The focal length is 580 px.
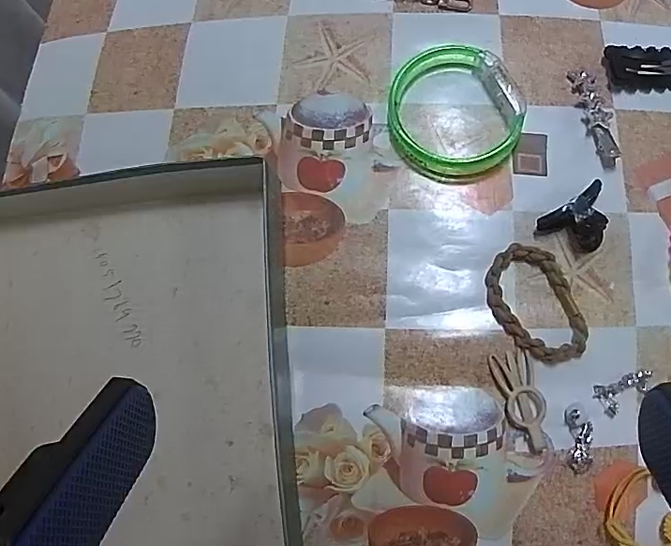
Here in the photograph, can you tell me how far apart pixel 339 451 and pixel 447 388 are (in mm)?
63

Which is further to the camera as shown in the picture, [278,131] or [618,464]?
[278,131]

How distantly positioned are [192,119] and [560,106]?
21.8 centimetres

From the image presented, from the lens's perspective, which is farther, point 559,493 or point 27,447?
point 27,447

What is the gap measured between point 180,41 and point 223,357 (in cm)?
20.4

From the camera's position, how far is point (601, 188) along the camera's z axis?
279 mm

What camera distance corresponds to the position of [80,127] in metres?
0.35

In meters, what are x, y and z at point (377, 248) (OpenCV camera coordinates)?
(0.022, -0.013, 0.303)

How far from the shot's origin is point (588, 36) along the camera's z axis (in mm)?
310

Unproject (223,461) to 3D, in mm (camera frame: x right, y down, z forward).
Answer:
(-59, 98, 286)

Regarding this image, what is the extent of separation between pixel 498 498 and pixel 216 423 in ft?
0.48

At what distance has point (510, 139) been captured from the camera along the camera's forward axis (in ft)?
0.97

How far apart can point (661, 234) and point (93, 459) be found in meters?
0.29

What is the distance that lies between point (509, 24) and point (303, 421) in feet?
0.85

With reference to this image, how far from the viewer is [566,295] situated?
0.929 ft

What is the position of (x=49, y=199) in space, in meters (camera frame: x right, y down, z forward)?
(-0.172, -0.040, 0.314)

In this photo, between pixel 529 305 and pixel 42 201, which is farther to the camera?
pixel 42 201

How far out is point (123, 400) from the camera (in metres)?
0.11

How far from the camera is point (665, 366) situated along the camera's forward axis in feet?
0.88

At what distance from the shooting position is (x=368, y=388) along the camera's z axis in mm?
289

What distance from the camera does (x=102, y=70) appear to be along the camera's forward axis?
1.155 ft
